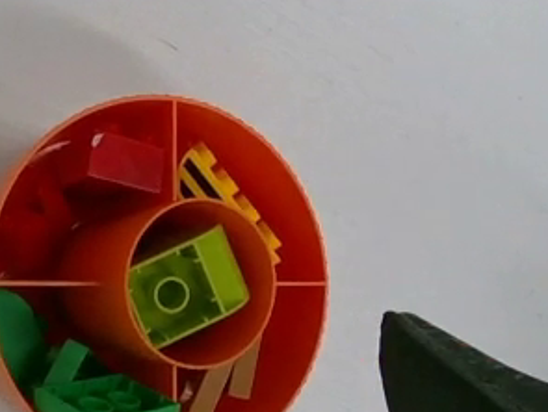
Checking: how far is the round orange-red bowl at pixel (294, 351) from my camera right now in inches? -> ~12.5 in
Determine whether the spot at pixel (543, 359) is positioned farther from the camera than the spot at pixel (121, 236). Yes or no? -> yes
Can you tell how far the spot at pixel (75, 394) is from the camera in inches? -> ~10.2 in
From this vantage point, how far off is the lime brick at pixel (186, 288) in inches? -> ~10.3 in
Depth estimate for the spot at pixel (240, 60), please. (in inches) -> ~16.5 in
